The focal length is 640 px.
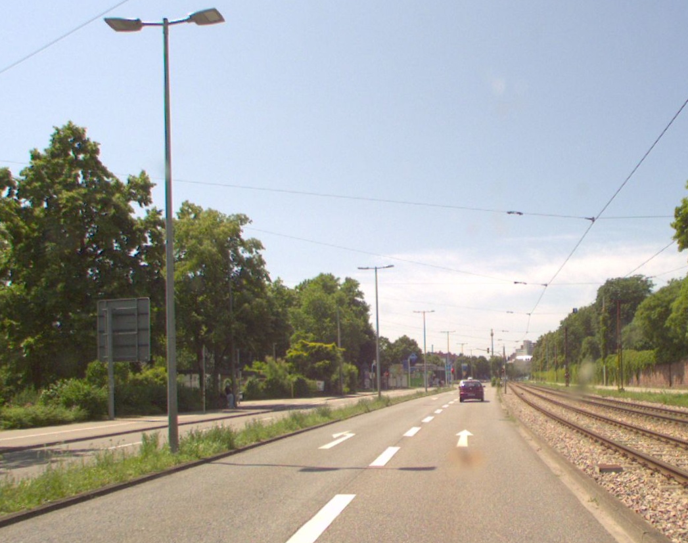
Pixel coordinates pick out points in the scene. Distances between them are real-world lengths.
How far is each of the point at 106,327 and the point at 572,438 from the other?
81.7 ft

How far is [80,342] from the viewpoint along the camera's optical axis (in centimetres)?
3965

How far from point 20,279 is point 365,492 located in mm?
38593

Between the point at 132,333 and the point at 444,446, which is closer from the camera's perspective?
the point at 444,446

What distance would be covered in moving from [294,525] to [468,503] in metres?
2.04

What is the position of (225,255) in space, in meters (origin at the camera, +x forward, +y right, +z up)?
(48.94, -8.08, 0.89)

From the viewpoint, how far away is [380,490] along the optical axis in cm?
824

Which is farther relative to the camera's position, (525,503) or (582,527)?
(525,503)

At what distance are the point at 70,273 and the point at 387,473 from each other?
35149 millimetres

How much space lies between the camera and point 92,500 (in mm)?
8224

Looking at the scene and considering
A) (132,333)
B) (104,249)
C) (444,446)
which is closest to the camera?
(444,446)

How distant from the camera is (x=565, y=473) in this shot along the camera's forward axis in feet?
29.7

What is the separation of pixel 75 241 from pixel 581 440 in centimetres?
3565

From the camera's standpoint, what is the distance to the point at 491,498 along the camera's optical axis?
732 centimetres

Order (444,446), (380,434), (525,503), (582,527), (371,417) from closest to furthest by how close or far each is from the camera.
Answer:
(582,527), (525,503), (444,446), (380,434), (371,417)

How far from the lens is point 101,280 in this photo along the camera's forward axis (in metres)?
41.4

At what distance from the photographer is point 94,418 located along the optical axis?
32.1 metres

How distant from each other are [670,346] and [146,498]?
4531 cm

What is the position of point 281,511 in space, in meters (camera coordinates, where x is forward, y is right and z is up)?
(7.04, -0.68, -2.66)

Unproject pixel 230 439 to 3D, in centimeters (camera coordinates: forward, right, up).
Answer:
(1420, -240, -366)

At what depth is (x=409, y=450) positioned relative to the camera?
42.6 ft

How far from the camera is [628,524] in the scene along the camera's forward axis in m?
5.34

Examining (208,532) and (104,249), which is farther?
(104,249)
